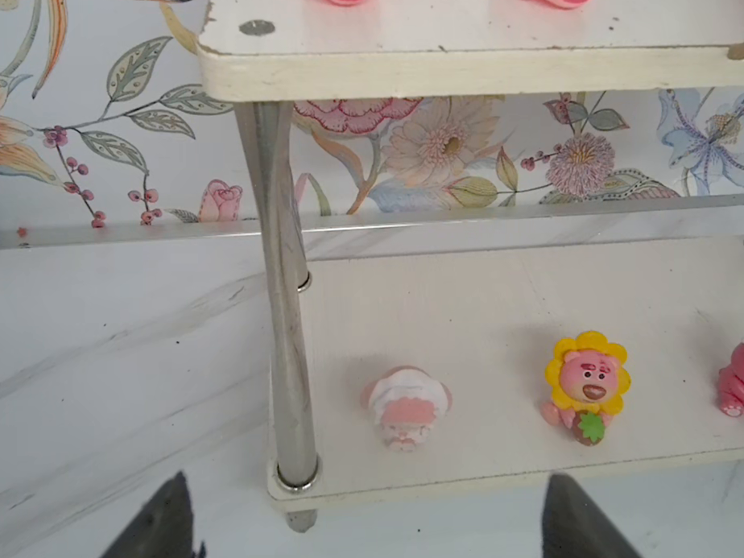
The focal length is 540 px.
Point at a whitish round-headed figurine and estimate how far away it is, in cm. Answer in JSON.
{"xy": [407, 399], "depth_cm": 33.9}
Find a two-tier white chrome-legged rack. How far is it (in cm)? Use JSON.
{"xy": [686, 20], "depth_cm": 20.0}
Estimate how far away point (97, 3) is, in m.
0.501
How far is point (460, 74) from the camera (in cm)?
17.9
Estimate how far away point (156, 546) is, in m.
0.079
